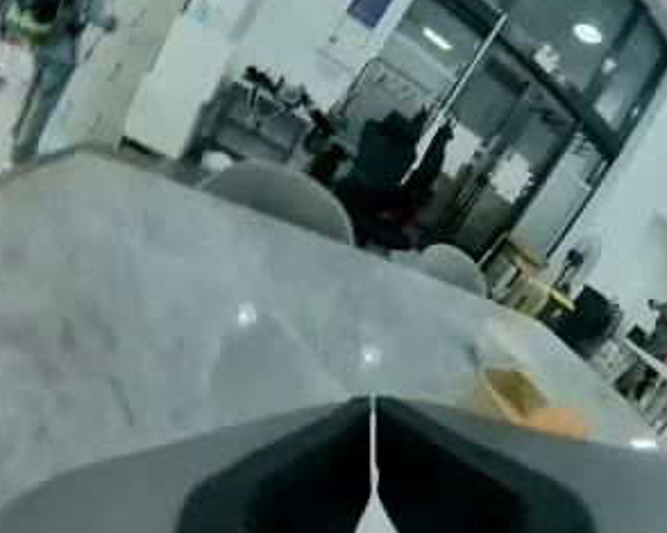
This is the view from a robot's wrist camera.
the surface at (502, 187) or the surface at (327, 361) nearer to camera
Answer: The surface at (327, 361).
is the surface at (520, 157) nearer to camera compared to the surface at (450, 325)
Yes or no?
Answer: No.
If I'm looking through this camera, how far away is the surface at (98, 148)?
Answer: 2.26 m.
Camera-to-surface at (271, 148) range?
Answer: 2.80 m.
For this image, determine the depth of the surface at (577, 166).
Answer: 3.62 m.
